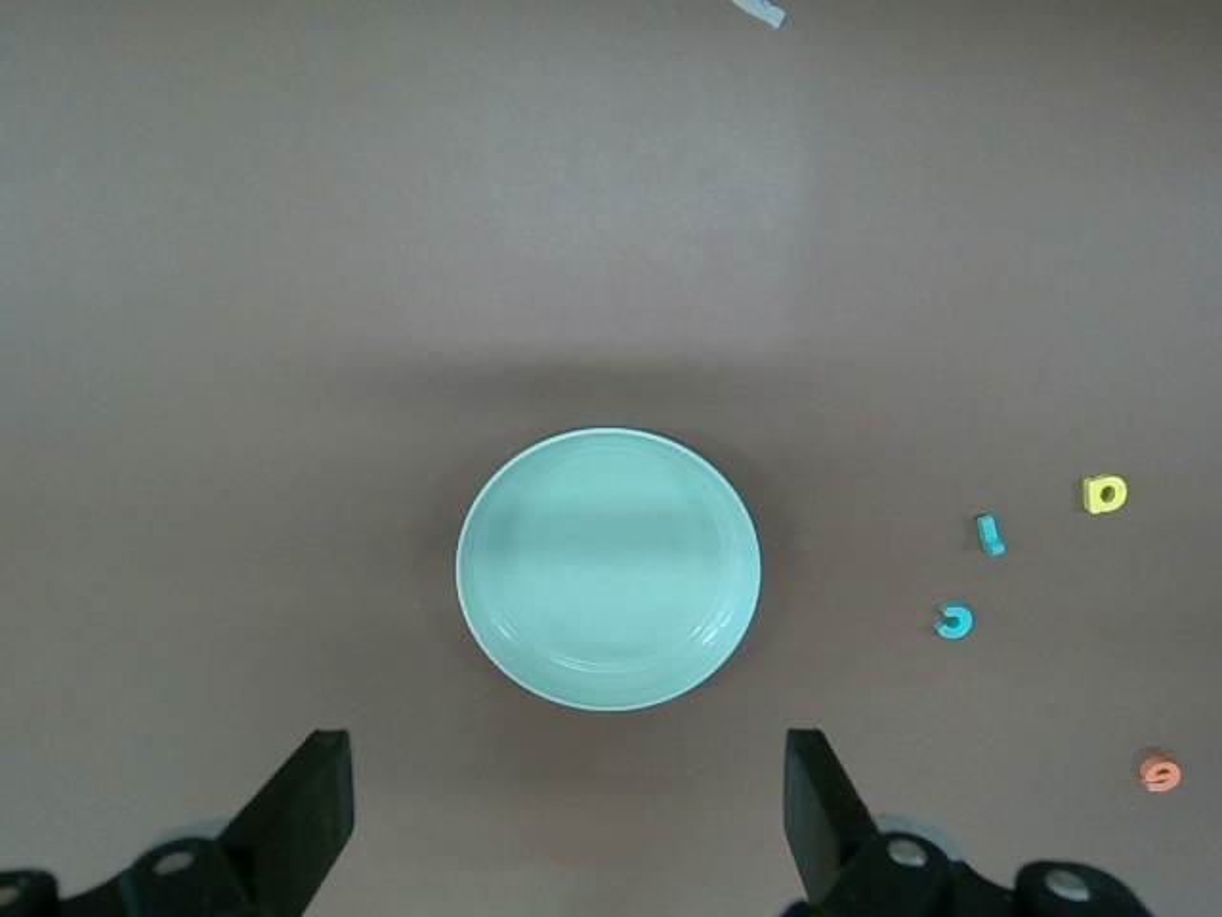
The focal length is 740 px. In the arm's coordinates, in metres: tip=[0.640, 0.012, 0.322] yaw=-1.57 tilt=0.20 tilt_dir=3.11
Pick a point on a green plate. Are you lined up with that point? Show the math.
Green plate: pixel (608, 568)
Going straight down, the gripper lands at: (602, 429)
Offset right in the image ≈ 0.001 m
Offset up in the image ≈ -0.099 m
Image right, in the arm's axes = (cos(yaw), sin(yaw)) = (cos(-1.57), sin(-1.57)) = (0.001, -1.000)
Image up, in the arm's axes = (-sin(yaw), cos(yaw)) = (1.000, 0.001)
Move = offset right * image right + offset up * image up = 0.001 * (0.001, -1.000) + (-0.099) * (1.000, 0.001) = (-0.099, -0.001) m
New position = tip + move = (0.640, 0.012) + (-0.099, -0.001) = (0.541, 0.011) m
Distance to move = sqrt((-0.099)^2 + (-0.001)^2) = 0.099 m
Lined up (within 0.02 m)? 0.099 >= 0.02, so no
